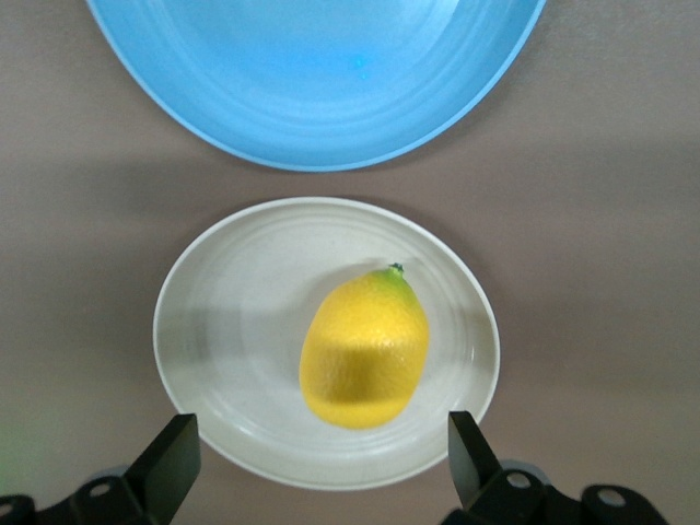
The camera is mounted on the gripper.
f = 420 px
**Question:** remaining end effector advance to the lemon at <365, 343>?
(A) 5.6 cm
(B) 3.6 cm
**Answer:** B

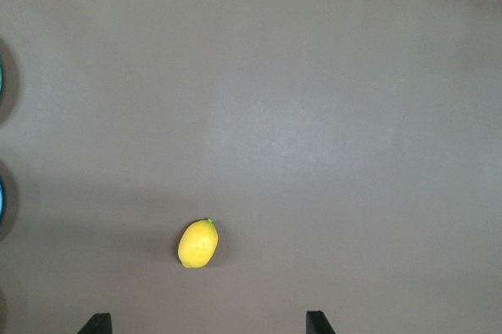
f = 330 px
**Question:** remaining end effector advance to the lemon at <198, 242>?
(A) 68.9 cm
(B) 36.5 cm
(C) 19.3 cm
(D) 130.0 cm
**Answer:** B

